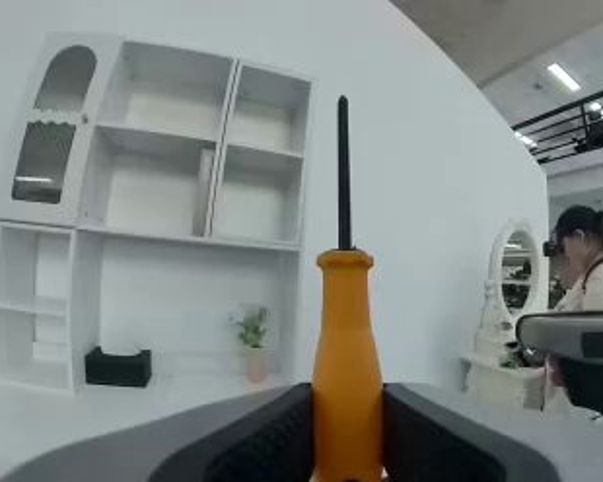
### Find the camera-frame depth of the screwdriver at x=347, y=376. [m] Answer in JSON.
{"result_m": 0.102}

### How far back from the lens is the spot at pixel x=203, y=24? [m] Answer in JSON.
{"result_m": 1.107}

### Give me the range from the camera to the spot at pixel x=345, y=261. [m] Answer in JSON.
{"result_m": 0.112}

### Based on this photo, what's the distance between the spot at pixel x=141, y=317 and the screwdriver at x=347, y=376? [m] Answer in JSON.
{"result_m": 1.129}

